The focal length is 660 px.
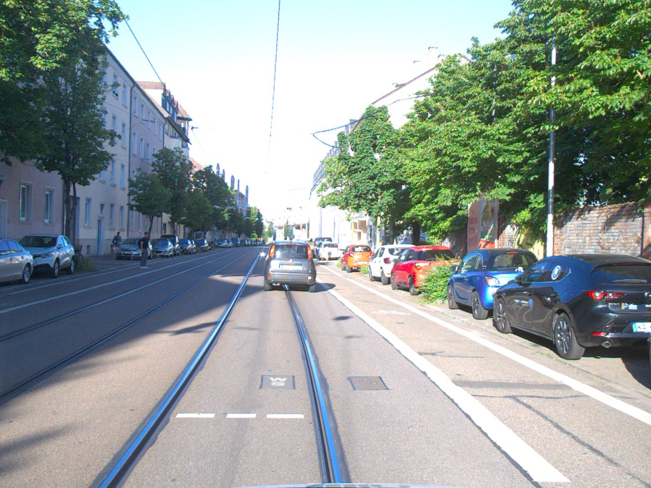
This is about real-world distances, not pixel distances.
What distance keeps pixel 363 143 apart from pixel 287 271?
1439 centimetres

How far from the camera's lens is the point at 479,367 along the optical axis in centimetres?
841

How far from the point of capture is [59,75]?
1685cm

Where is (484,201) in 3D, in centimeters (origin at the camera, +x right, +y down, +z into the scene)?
(615, -159, 2541)

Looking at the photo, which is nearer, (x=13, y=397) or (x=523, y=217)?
(x=13, y=397)

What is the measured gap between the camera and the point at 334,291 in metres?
20.4

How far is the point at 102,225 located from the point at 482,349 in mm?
41272

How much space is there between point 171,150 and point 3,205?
1357 inches

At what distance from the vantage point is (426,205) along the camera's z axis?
117 ft

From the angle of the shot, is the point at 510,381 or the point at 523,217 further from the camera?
the point at 523,217

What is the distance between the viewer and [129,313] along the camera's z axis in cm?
1338

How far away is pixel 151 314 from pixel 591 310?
8.23 metres

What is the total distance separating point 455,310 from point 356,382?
9062mm

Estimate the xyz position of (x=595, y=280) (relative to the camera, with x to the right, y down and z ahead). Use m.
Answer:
(3.74, 0.48, 9.11)

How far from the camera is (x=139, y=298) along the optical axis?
647 inches

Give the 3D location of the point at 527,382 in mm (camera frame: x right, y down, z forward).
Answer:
(2306, 1509, 7501)

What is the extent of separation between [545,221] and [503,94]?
5.65m

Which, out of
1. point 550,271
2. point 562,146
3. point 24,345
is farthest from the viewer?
point 562,146

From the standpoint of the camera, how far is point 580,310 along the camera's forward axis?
9110 mm

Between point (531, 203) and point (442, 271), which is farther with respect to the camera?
point (531, 203)

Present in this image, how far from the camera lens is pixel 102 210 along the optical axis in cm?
4618

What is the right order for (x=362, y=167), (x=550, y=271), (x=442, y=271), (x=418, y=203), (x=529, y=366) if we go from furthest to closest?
(x=418, y=203), (x=362, y=167), (x=442, y=271), (x=550, y=271), (x=529, y=366)

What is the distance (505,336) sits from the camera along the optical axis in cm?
1165
